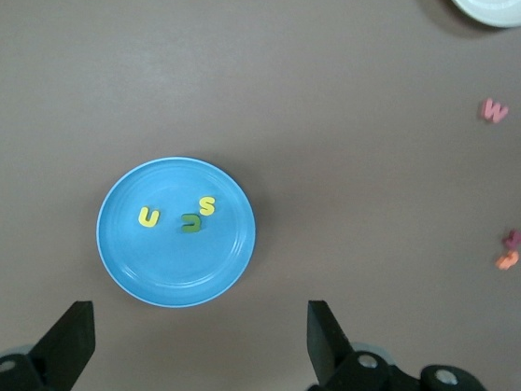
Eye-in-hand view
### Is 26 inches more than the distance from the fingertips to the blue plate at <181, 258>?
Yes

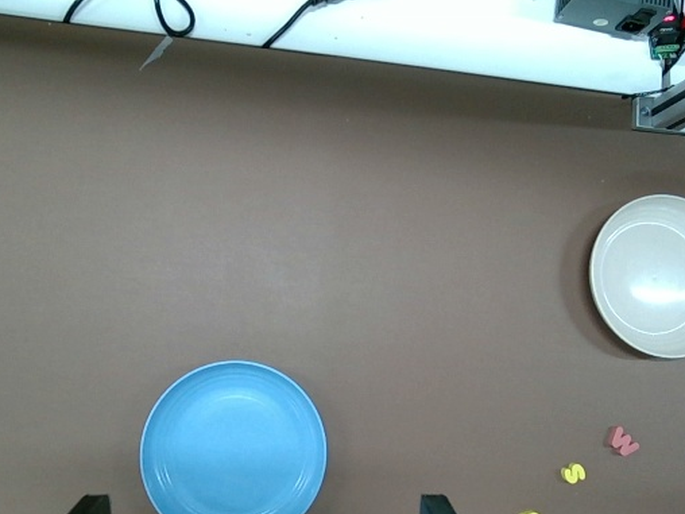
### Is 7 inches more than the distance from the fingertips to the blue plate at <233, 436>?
No

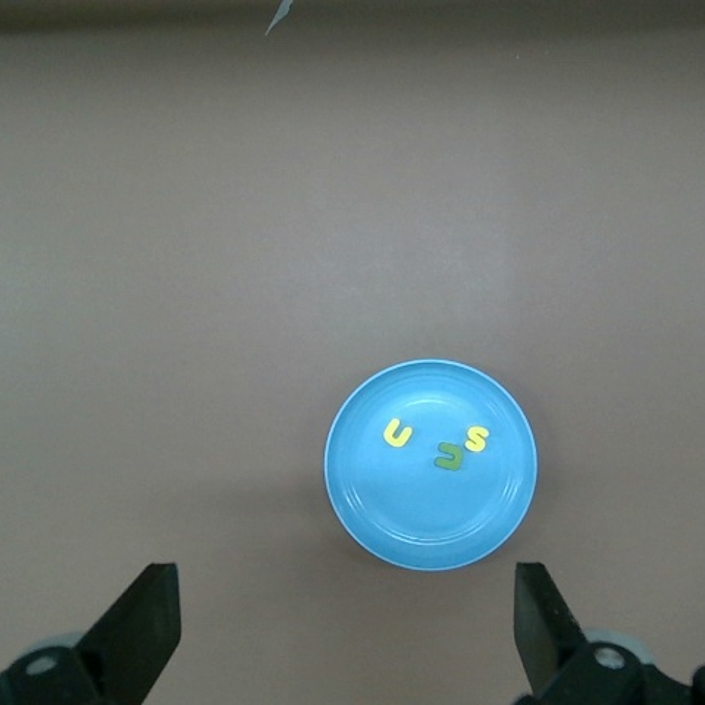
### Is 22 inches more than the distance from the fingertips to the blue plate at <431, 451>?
Yes

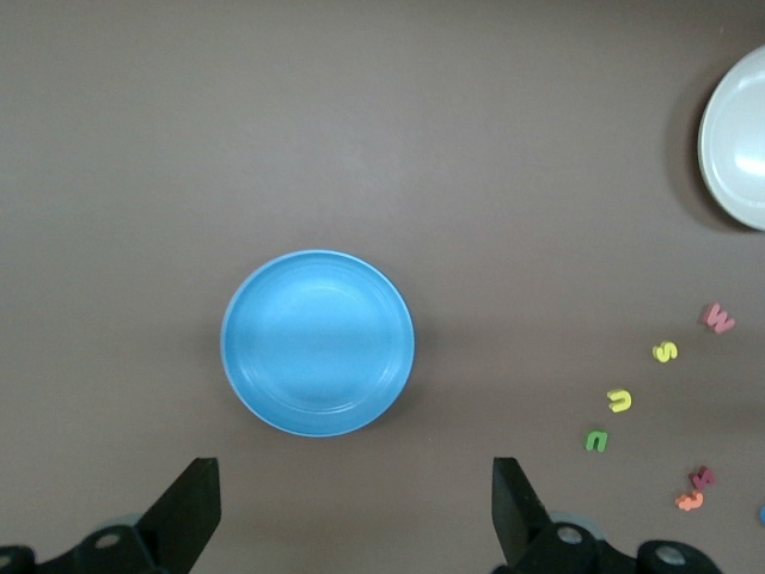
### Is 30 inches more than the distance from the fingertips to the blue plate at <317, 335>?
Yes

